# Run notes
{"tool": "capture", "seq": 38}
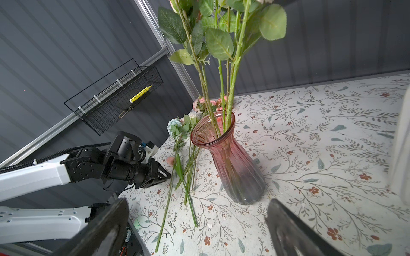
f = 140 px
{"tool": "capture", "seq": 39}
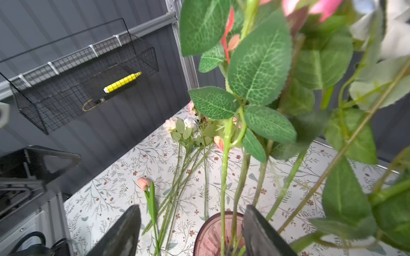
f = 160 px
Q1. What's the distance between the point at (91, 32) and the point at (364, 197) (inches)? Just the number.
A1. 27.1

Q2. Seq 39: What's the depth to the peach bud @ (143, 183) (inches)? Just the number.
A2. 20.4

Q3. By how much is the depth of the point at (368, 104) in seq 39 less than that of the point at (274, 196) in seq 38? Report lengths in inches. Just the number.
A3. 8.4

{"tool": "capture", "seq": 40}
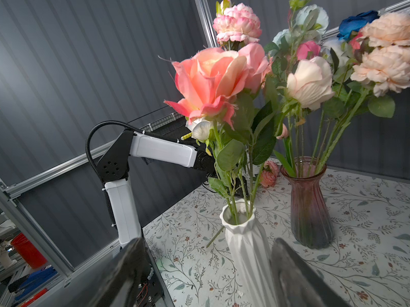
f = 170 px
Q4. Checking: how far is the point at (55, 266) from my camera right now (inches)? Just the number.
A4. 26.9

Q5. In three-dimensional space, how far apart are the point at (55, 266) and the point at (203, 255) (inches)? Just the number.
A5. 23.4

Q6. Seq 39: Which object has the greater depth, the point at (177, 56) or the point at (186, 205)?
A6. point at (177, 56)

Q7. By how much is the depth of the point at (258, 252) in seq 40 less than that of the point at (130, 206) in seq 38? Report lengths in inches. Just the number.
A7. 10.5

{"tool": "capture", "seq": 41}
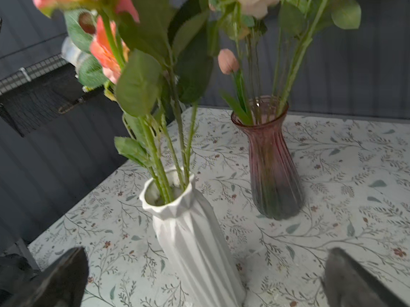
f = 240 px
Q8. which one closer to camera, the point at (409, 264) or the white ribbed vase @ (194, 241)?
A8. white ribbed vase @ (194, 241)

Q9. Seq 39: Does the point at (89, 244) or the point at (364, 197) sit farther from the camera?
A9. point at (89, 244)

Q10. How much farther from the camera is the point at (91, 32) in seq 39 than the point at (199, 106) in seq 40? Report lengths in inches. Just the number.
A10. 12.4

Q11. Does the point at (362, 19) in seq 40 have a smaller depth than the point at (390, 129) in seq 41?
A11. yes

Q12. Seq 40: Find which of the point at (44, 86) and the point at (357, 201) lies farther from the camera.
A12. point at (44, 86)

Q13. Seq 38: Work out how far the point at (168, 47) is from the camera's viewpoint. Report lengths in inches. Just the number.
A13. 34.5

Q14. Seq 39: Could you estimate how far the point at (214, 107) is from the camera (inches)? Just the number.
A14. 4.7

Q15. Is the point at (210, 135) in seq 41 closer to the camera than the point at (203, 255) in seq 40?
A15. no

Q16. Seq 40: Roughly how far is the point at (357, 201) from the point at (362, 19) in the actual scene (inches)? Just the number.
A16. 18.2

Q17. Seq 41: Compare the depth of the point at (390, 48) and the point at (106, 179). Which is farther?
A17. point at (106, 179)

